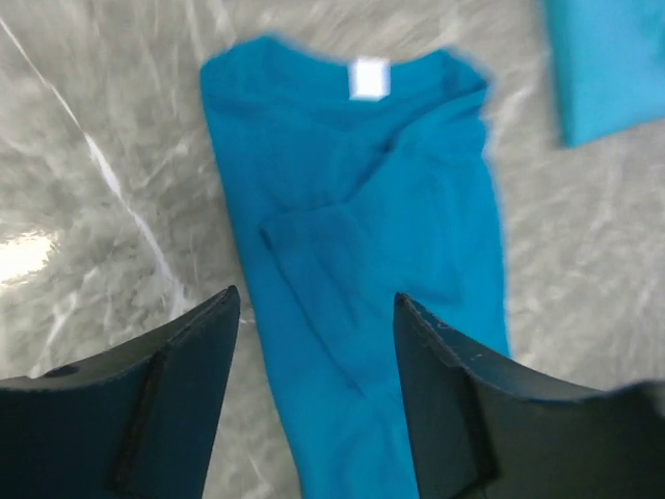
- Tell me the distance between the camera and the surface at [399, 81]. Roughly is fine.
- 29 centimetres
- If I'm looking through this camera, how far away is the surface at [44, 187]? Roughly is fine.
- 19 centimetres
- Estimate how far from the lens the surface at [213, 230] is. Roughly is fine.
- 23 centimetres
